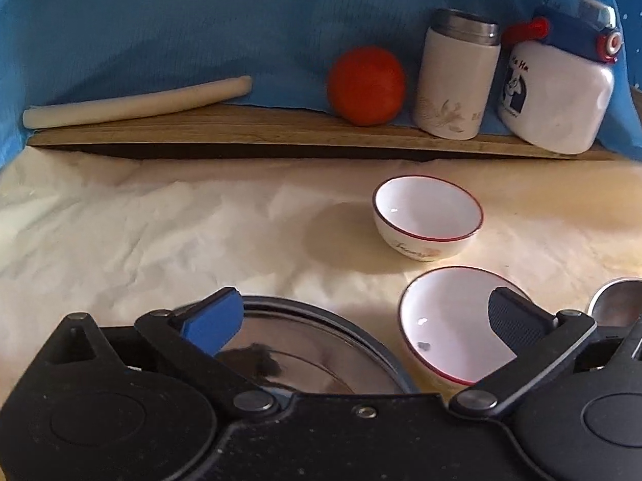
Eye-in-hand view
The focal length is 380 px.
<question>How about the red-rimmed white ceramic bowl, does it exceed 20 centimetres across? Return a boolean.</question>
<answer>False</answer>
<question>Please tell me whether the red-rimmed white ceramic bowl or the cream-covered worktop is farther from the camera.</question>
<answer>red-rimmed white ceramic bowl</answer>
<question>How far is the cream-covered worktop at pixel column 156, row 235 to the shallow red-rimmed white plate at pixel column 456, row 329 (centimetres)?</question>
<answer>23.7</answer>
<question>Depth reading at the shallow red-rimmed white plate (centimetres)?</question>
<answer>23.5</answer>
